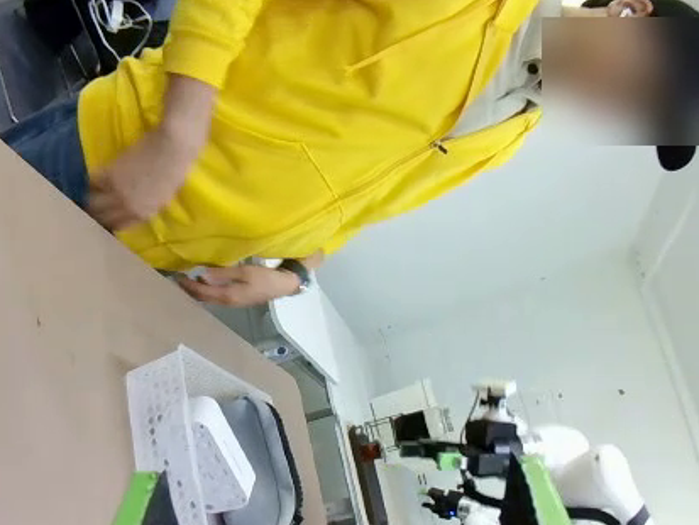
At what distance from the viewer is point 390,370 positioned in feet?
11.508

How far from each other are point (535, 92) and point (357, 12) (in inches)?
11.16

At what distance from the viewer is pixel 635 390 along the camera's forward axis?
3150 millimetres

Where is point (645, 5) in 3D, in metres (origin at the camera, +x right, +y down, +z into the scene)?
(0.422, -0.361, 0.751)

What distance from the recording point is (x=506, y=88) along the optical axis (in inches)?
31.65

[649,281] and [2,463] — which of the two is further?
[649,281]

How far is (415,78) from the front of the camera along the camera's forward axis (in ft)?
2.441

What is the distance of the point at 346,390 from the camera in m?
2.167

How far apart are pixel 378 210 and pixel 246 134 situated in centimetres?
24.2

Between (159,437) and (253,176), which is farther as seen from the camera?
(253,176)

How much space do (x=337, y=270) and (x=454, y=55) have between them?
2.610 m

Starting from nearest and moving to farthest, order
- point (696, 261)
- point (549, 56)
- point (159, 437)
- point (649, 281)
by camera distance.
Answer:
point (159, 437)
point (549, 56)
point (696, 261)
point (649, 281)

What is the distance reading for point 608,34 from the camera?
73.3 centimetres

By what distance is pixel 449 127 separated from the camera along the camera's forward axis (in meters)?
0.801

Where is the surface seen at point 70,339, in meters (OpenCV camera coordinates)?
(-0.266, 0.073, 0.544)

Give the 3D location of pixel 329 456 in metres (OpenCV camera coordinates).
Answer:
(-0.069, 0.723, 2.226)

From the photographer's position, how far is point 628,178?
310.2 cm

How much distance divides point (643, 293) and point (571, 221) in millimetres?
683

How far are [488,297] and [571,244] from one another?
58.6cm

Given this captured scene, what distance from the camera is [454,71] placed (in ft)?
2.465

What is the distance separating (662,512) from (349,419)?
1964 millimetres

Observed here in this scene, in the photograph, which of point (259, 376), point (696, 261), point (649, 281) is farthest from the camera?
point (649, 281)

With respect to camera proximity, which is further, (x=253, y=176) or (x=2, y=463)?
(x=253, y=176)
